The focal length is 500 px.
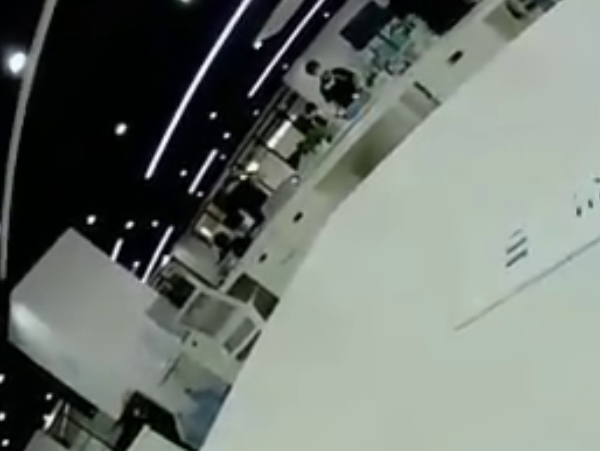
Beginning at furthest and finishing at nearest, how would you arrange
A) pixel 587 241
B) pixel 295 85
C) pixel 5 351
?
pixel 295 85 → pixel 5 351 → pixel 587 241

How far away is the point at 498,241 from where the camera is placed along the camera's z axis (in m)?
0.232

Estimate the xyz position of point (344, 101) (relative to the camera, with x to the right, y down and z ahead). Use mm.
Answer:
(448, -1386, 5356)

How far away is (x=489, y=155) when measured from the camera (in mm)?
347

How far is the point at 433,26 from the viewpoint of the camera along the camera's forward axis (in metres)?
3.060

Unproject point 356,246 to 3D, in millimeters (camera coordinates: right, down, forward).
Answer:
(60, 22, 532)

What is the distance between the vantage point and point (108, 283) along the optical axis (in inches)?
176.58

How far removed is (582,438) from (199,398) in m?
4.007

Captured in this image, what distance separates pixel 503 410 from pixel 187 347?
3.473m

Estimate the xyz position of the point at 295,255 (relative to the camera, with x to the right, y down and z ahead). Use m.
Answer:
(-0.024, 0.161, 2.635)

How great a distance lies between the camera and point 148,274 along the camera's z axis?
5.552 m

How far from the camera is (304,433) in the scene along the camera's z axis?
0.281 m

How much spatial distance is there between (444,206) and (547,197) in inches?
5.27

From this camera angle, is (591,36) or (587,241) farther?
(591,36)

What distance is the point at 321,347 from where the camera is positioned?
0.375 meters

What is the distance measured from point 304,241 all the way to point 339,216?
1.748m

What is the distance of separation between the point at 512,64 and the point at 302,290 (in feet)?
1.268

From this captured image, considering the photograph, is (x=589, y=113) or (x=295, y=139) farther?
(x=295, y=139)

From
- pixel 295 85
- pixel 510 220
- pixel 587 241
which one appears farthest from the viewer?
pixel 295 85

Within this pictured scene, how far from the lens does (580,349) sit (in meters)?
0.128

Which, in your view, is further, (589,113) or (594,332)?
(589,113)

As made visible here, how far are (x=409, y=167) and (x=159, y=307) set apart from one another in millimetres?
3367

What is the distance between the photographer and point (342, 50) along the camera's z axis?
5622 mm
